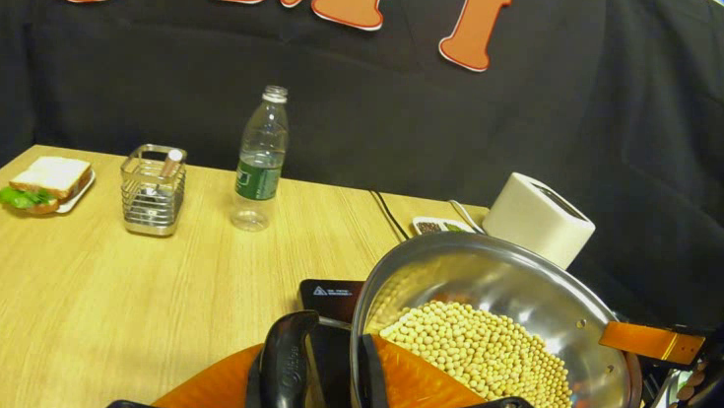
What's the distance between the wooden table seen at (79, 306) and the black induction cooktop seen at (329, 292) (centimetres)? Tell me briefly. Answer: It comes to 27.5 cm.
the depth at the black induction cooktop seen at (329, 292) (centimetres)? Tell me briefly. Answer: It's 31.6 cm away.
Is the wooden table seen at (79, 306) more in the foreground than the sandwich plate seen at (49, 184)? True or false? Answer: True
